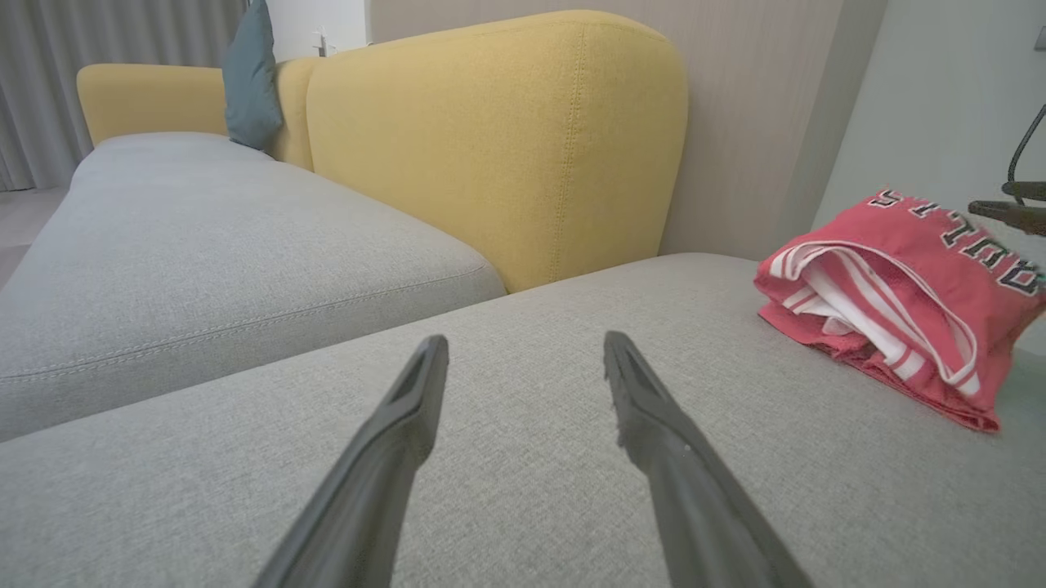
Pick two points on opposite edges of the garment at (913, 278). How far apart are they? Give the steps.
Real size ≈ 13.4 cm
Edge pixels: (866, 373), (948, 209)
Size in pixels = √((948 - 866)² + (373 - 209)²) = 183 px
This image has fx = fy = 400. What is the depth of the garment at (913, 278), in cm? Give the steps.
Depth = focal length · real size / size in pixels = 400 · 13.4 / 183 = 29.3 cm
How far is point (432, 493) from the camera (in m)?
0.166
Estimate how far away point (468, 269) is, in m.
0.555
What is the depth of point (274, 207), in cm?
63.6
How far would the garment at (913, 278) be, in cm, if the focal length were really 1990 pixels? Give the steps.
Depth = focal length · real size / size in pixels = 1990 · 13.4 / 183 = 145.7 cm
